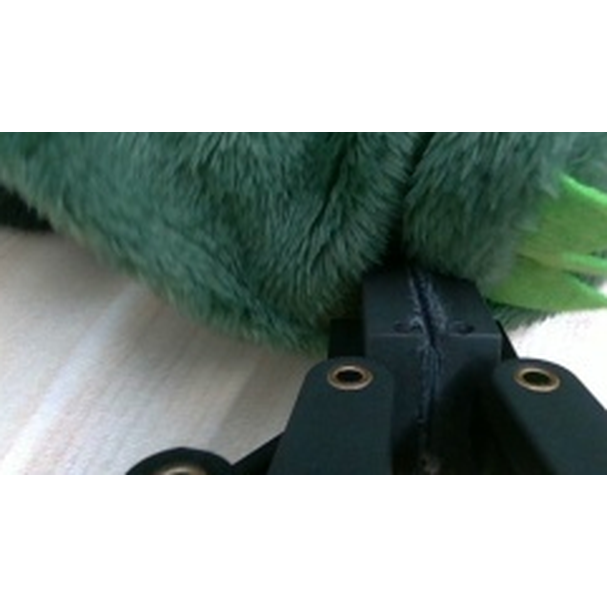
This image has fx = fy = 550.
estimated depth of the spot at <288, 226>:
9.7cm.
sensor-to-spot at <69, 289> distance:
12.7cm.
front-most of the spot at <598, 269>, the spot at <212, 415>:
The spot at <598, 269>.
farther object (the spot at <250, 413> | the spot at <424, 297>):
The spot at <250, 413>.
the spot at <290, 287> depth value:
8.9cm.
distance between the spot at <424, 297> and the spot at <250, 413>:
5.0cm.
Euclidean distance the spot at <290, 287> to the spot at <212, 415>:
4.0cm.
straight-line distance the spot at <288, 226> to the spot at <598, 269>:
5.3cm.
